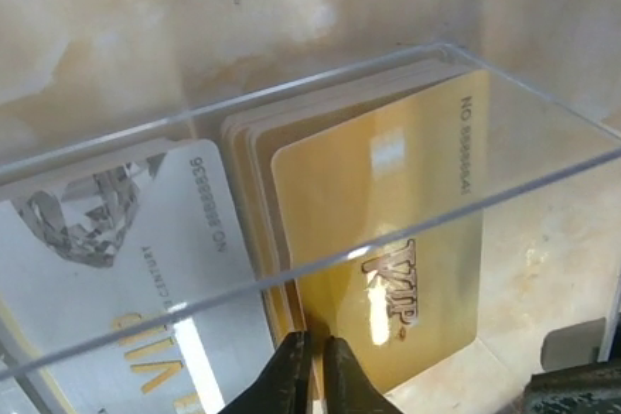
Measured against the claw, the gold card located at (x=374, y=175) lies right.
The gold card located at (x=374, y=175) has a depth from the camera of 13.8 cm.
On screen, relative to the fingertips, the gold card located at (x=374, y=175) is higher.
